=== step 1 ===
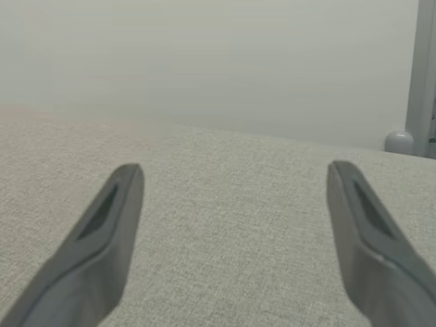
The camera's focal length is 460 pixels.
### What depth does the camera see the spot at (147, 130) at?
18 inches.

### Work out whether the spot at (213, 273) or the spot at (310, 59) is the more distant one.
The spot at (310, 59).

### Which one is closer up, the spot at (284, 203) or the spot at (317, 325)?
The spot at (317, 325).

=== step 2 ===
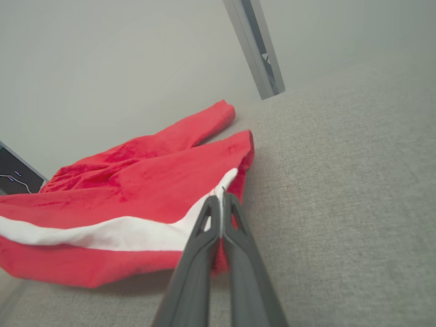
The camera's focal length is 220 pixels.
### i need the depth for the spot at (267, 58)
22 inches.

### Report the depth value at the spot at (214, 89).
25 inches.

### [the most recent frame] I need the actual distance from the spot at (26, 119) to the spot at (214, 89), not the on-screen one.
27 inches.

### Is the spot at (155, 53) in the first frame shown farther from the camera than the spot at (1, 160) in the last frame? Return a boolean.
False

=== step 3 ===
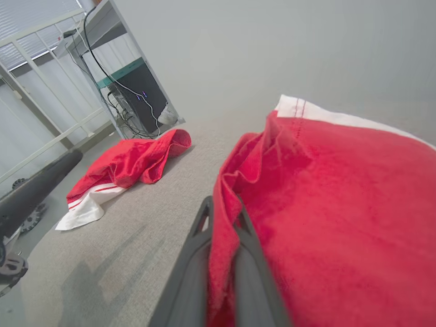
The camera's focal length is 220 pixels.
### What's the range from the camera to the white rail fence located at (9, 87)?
86 inches.

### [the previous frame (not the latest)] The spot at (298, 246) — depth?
5 inches.

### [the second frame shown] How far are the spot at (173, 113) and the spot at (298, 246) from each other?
25 inches.

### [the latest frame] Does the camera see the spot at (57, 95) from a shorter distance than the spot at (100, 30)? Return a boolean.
False

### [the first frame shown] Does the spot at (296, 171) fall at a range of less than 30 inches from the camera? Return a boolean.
True

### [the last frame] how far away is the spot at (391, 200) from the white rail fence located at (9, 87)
120 inches.

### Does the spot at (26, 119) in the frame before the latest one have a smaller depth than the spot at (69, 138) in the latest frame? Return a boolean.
True

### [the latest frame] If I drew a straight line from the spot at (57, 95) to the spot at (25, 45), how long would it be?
22 inches.

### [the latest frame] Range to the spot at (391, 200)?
5 inches.

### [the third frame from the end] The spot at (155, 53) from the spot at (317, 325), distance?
24 inches.

